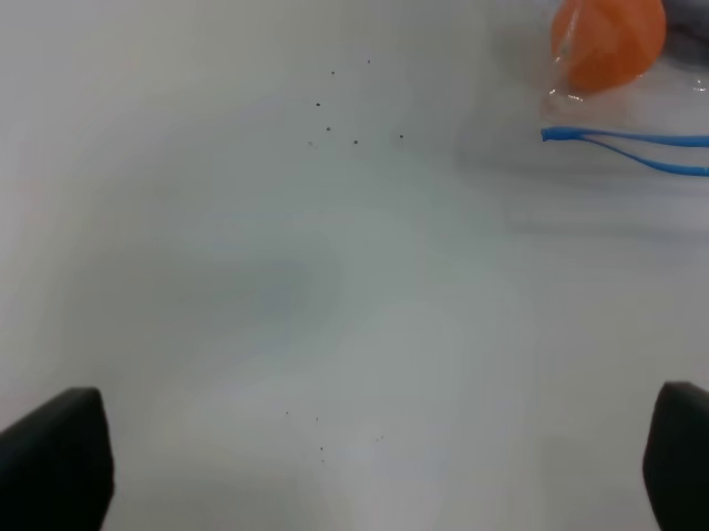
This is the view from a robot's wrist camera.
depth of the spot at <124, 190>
29.1 centimetres
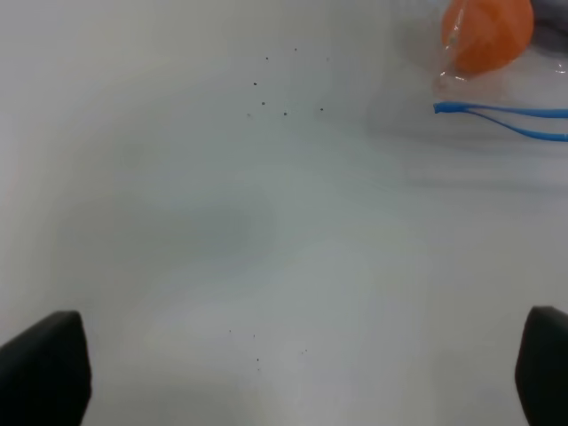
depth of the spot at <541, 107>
32.6 centimetres
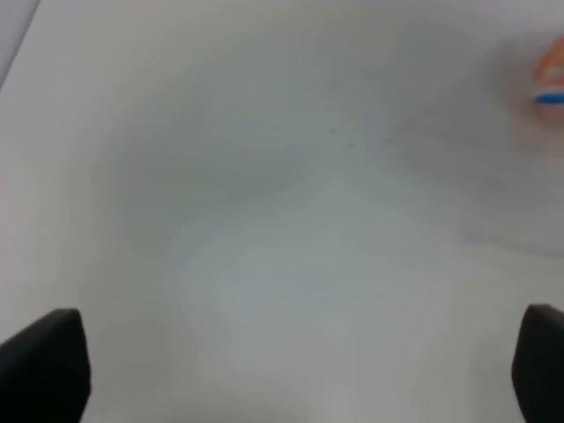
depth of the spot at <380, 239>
36.2 centimetres
